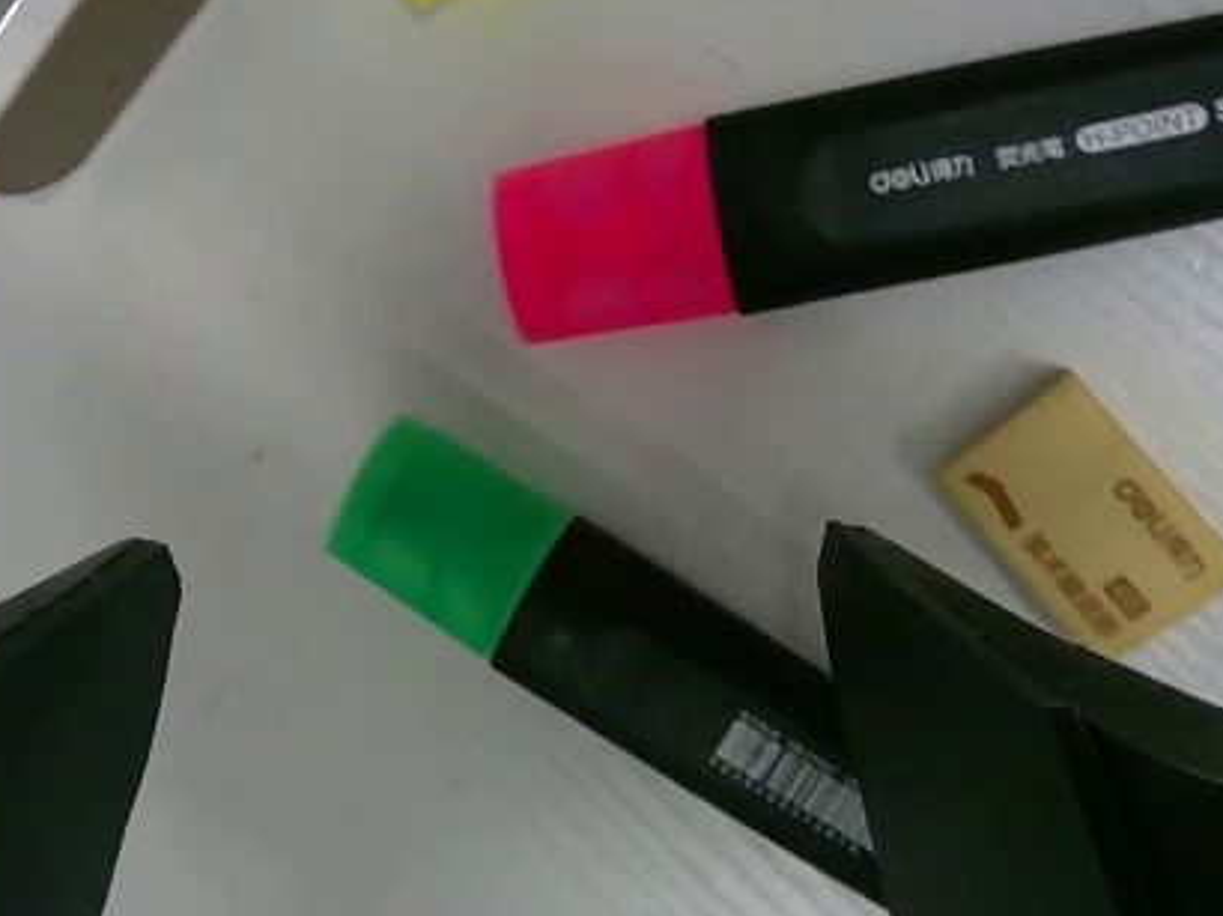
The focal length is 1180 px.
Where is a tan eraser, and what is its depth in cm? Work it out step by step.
Location: (1084, 517)
Opposite edges: (1005, 423), (1174, 621)
Apparent size = √((1174 - 1005)² + (621 - 423)²) = 260 px
Real size ≈ 3.2 cm
Depth = focal length · real size / apparent size = 1180 · 3.2 / 260 = 14.5 cm
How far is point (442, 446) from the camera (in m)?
0.179
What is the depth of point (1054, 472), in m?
0.148
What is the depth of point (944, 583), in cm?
12.2
